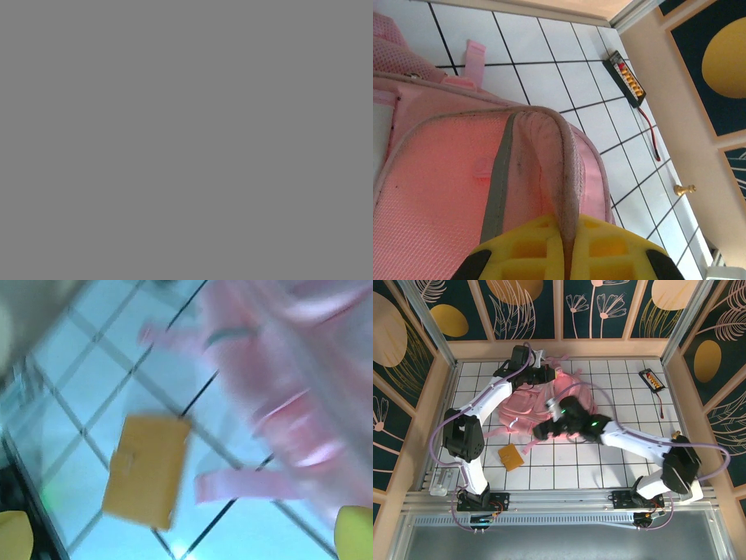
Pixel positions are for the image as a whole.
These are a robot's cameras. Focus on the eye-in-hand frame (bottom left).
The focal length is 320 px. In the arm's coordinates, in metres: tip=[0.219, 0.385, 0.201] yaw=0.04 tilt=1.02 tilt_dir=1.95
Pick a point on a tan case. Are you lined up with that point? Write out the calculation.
Tan case: pixel (147, 469)
Spot straight below the gripper: (302, 551)
Offset right in the picture ≈ -0.126 m
Offset up in the picture ≈ 0.076 m
Picture right, in the arm's axes = (cos(yaw), sin(yaw)) = (cos(0.04), sin(0.04)) = (0.999, 0.040)
Picture up, in the arm's axes = (-sin(yaw), cos(yaw)) = (-0.040, 0.999)
Move = offset right × picture right + offset up × picture up = -0.126 × (0.999, 0.040) + 0.076 × (-0.040, 0.999) = (-0.129, 0.071) m
New position = tip + move = (0.219, 0.385) + (-0.129, 0.071) = (0.090, 0.456) m
Distance to move = √((-0.129)² + 0.071²) = 0.147 m
Lined up (within 0.02 m)? 0.147 ≥ 0.02, so no
